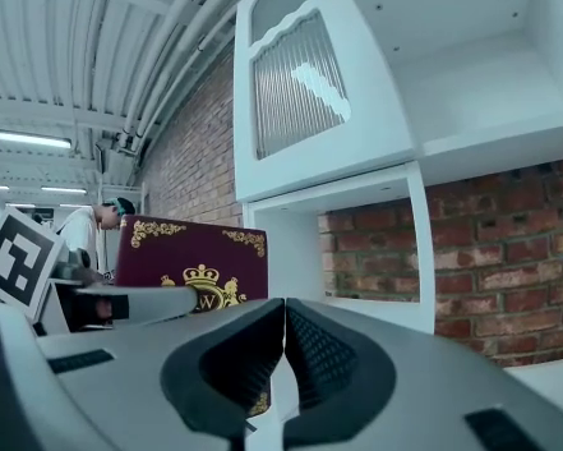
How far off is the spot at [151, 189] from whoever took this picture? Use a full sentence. In this image, the depth of the spot at [151, 189] is roughly 221.4 centimeters.
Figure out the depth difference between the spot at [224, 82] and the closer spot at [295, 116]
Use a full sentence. From the camera, the spot at [224, 82] is more distant than the spot at [295, 116] by 74.3 centimeters.
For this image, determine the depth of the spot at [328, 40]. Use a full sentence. From the lens, the spot at [328, 40] is about 21.0 centimeters away.
